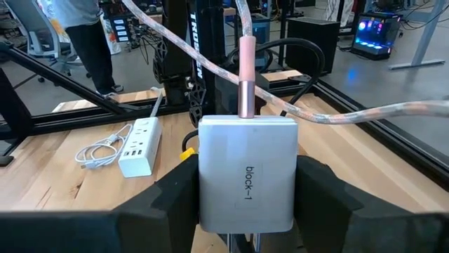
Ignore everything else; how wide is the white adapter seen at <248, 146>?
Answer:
3.6 centimeters
